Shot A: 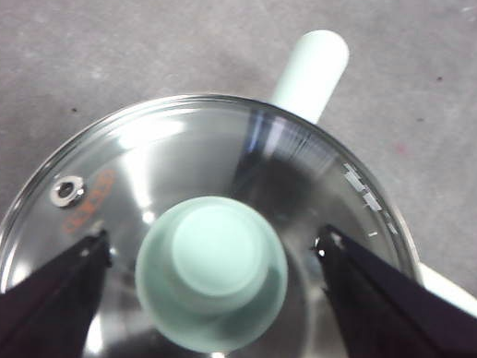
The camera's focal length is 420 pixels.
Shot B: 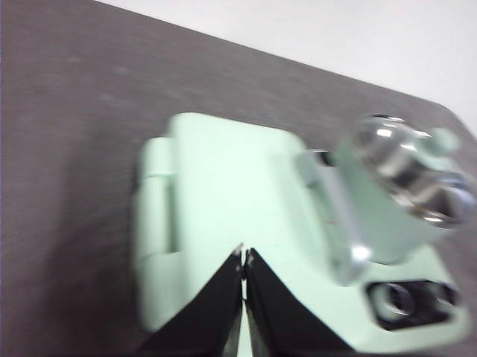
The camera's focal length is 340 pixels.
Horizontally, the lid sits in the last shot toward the right.
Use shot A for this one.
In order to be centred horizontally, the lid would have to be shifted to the right.
